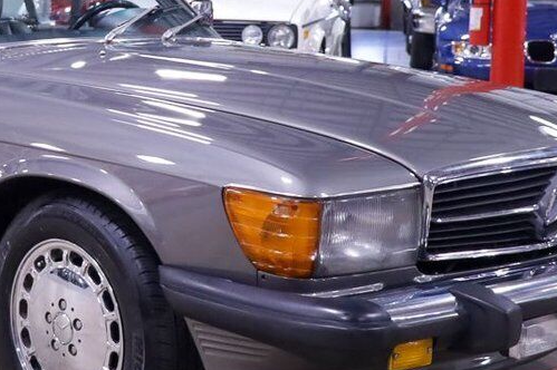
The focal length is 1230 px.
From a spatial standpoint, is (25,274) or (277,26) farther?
(277,26)

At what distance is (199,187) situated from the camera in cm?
269

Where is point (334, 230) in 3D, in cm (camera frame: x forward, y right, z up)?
(264, 12, -9)

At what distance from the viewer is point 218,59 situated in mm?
3673

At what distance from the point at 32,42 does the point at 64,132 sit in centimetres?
83

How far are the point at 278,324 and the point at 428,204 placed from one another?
460 millimetres

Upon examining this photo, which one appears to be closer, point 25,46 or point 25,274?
point 25,274

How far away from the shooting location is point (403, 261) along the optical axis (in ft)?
9.03

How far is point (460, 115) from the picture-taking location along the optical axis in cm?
321

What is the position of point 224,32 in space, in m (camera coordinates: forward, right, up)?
(8.98, -0.39, 1.11)

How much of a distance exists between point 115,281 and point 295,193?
1.73ft

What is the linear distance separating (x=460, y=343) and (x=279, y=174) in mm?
537

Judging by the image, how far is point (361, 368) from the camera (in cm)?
263

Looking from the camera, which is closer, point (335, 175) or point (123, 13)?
point (335, 175)

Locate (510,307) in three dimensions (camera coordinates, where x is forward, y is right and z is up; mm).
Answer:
(2714, 488, -257)

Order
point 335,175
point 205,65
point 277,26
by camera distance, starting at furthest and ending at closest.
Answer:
point 277,26, point 205,65, point 335,175

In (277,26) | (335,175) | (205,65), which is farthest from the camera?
(277,26)

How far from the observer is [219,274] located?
2.68m

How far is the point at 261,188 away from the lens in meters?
2.62

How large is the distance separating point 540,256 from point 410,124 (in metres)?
0.44

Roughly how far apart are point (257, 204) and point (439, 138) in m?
0.56

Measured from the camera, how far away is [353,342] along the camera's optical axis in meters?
2.54

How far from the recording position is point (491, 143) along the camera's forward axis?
3.03m
